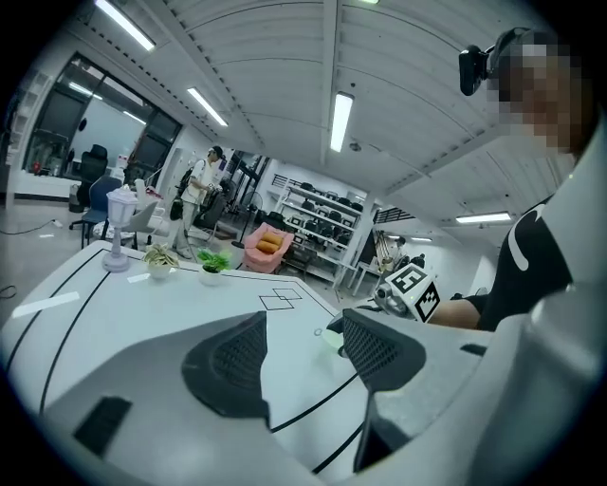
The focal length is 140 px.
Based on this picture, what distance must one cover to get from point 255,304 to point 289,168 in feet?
17.968

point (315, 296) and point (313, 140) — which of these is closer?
point (315, 296)

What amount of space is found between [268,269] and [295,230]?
1.692 m

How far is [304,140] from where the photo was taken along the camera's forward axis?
292.3 cm

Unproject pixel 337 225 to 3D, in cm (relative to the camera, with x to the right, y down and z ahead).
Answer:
(77.6, -39.0, 341.7)

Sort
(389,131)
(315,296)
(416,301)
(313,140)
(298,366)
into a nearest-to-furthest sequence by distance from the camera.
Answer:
(416,301) < (298,366) < (315,296) < (389,131) < (313,140)

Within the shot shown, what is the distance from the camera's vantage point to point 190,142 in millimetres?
3102

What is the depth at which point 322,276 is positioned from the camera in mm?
3472

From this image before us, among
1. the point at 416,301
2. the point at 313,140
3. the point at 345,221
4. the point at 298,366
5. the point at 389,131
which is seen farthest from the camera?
the point at 345,221

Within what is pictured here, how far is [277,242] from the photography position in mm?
2481

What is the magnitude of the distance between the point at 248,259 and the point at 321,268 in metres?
2.520

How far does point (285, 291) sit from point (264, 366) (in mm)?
320

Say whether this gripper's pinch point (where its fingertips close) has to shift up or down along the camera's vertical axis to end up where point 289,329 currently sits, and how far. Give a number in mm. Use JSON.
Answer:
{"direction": "down", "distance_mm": 168}

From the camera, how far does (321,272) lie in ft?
12.106

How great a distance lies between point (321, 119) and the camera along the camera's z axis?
2.058 metres

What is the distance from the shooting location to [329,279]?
345.3 cm

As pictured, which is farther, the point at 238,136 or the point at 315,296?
the point at 238,136

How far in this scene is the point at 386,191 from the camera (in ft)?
11.442

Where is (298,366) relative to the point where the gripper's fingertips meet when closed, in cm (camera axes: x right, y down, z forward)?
(-2.1, 18.7, 11.3)

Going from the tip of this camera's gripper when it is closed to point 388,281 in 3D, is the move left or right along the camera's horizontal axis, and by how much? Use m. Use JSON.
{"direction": "right", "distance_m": 0.151}

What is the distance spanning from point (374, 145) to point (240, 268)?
3290 millimetres

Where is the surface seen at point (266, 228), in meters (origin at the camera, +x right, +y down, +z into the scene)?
(-0.713, -0.247, 2.620)

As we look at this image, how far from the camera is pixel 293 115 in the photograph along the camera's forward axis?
2163 mm

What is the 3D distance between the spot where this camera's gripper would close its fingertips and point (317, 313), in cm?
39.2

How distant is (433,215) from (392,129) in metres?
3.318

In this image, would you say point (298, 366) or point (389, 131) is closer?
point (298, 366)

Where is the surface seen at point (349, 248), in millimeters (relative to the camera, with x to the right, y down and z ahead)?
(1106, 169, 3485)
